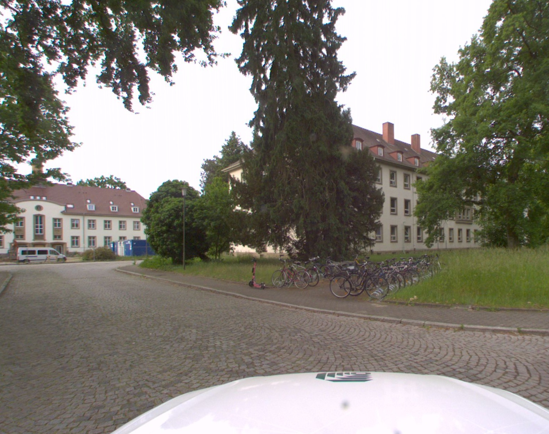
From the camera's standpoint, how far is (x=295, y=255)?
23.5 m

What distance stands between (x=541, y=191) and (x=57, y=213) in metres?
88.3

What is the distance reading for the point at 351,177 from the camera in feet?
83.3

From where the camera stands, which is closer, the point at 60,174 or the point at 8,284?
the point at 8,284

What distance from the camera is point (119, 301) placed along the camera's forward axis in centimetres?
1168

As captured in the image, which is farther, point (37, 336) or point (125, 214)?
point (125, 214)

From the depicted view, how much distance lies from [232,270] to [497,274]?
1295 cm

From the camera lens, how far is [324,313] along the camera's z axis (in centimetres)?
818

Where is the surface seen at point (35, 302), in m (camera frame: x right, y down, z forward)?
(-7.73, 2.87, 12.78)

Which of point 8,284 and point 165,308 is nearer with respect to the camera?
point 165,308

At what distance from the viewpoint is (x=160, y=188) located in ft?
92.0

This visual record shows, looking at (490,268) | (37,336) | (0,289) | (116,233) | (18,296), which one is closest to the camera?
(37,336)

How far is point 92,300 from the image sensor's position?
1222 cm

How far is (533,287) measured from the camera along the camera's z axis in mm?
7417

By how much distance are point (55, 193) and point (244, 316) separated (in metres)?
92.2

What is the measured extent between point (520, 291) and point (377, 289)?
152 inches

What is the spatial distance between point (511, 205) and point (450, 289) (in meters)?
19.0

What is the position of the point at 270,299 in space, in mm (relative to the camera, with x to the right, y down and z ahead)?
(-50, 2613, 10858)

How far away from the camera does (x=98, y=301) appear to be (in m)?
11.9

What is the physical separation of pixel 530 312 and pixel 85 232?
90.5 metres

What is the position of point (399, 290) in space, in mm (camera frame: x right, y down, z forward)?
(3790, 2172, 9467)

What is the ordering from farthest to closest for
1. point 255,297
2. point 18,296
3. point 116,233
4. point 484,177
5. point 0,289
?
1. point 116,233
2. point 484,177
3. point 0,289
4. point 18,296
5. point 255,297

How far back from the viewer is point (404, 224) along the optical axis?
137ft
